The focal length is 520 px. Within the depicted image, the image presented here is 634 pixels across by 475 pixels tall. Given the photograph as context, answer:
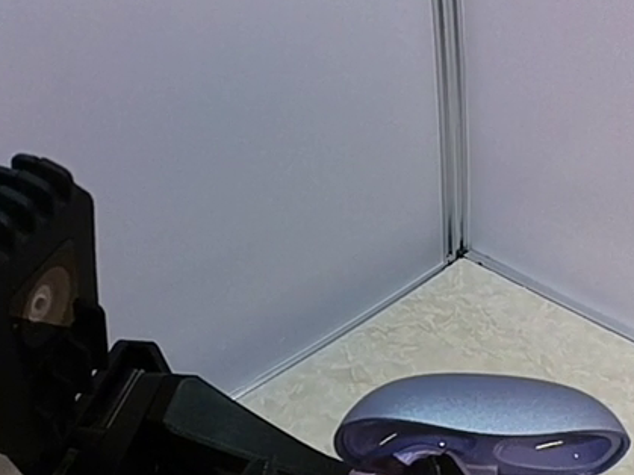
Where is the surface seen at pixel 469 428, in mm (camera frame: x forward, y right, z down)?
(89, 28, 36)

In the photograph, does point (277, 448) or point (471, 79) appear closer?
point (277, 448)

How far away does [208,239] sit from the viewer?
58.6 centimetres

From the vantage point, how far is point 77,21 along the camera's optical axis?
1.365 feet

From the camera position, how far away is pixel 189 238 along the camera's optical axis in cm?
57.2

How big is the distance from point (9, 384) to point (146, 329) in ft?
1.735

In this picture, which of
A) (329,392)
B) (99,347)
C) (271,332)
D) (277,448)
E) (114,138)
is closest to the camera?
(99,347)

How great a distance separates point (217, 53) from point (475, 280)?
0.507 m

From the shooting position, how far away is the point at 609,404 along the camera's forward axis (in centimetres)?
52.1

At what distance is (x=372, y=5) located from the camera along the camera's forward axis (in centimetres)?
61.1

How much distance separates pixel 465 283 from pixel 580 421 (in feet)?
2.302

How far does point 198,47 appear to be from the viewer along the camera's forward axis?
0.500m

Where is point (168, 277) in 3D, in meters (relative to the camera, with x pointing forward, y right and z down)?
(0.571, -0.169, 0.046)

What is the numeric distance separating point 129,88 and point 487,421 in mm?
476

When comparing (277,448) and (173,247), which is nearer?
(277,448)

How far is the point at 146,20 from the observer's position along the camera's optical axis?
0.456 m

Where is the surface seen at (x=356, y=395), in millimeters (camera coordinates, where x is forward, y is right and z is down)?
(617, 47, 195)

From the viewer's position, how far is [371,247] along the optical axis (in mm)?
758

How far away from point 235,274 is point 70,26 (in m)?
0.344

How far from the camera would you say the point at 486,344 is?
0.652m

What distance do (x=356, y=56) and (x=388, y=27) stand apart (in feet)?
0.217

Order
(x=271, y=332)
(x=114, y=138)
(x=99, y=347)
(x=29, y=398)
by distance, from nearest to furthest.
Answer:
(x=29, y=398) → (x=99, y=347) → (x=114, y=138) → (x=271, y=332)

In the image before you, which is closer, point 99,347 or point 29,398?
point 29,398
